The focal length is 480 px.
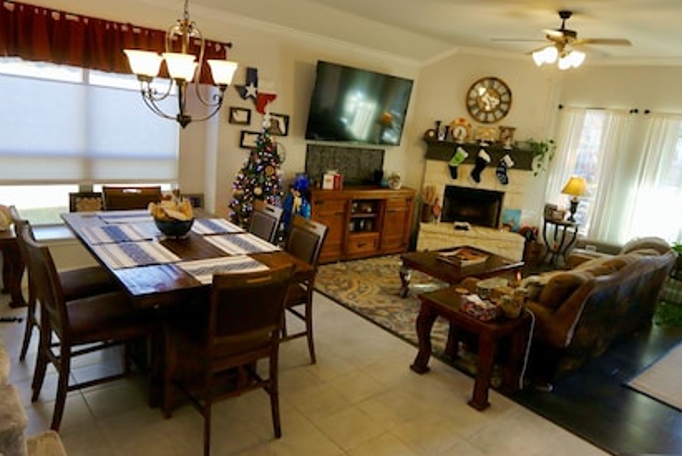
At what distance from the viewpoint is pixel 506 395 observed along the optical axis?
3136 millimetres

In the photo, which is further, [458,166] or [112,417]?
[458,166]

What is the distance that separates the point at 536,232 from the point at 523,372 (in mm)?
3335

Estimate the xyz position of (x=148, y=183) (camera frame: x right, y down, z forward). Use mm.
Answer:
(-1856, -450, 4956)

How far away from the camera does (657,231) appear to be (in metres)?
5.22

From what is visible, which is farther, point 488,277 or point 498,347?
point 488,277

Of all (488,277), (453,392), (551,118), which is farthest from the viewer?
(551,118)

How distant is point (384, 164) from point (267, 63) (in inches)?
83.2

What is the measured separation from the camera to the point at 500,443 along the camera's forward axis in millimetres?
2665

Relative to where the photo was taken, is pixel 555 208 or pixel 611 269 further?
pixel 555 208

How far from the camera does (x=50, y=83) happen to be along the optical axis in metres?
4.29

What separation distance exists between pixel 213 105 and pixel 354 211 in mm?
2023

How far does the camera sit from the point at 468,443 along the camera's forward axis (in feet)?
8.74

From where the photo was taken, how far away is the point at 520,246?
590 centimetres

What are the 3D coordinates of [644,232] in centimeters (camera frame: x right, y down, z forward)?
(368, 6, 533)

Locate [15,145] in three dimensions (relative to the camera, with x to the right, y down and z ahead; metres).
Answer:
(-2.63, -0.69, 4.26)

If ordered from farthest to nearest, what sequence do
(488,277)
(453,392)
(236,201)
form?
(236,201)
(488,277)
(453,392)

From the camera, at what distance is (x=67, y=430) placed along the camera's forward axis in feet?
8.86

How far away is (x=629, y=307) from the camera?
3628mm

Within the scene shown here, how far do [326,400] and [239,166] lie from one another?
2901 mm

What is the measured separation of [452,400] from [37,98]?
4.08 meters

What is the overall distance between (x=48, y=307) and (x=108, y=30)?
8.23ft

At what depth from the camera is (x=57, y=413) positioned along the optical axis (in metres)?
2.62
